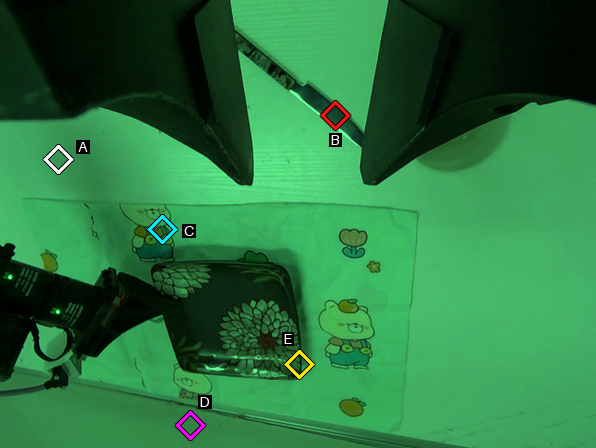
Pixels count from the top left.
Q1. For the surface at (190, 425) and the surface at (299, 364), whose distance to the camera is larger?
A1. the surface at (190, 425)

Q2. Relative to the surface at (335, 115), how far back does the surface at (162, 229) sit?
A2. 10.9 centimeters

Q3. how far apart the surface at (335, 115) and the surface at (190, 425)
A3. 57.1 centimeters

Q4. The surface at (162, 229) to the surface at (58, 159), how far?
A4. 16.8 centimeters

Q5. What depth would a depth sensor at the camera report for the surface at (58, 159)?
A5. 48.3 centimeters

